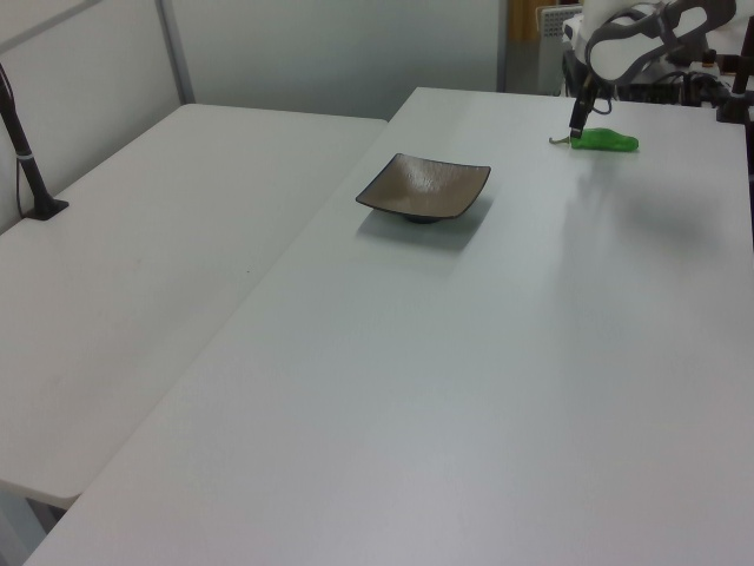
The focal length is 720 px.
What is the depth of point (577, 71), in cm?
135.3
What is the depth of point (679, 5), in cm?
104.1
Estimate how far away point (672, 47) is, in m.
1.085
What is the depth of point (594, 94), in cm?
138.9
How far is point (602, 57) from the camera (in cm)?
116.3
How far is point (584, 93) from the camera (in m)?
1.376
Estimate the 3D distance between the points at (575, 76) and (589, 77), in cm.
3.5
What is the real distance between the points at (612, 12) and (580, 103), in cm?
18.8
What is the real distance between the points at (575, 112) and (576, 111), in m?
0.004
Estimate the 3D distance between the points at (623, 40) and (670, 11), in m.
0.088
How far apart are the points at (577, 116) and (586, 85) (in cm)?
5.8
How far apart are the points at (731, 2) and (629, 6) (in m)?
0.228
